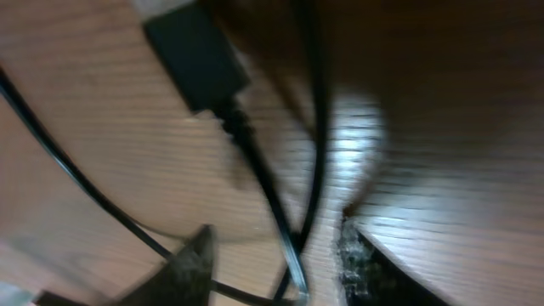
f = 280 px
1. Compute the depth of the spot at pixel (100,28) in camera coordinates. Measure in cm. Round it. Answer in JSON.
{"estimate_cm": 8}
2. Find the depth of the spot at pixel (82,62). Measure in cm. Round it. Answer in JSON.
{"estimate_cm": 9}
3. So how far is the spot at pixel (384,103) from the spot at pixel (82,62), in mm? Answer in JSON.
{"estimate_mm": 98}
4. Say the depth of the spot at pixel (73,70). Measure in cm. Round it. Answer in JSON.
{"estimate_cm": 10}
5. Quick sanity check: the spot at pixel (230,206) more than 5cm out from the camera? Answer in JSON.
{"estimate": true}
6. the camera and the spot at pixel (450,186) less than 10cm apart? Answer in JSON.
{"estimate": true}
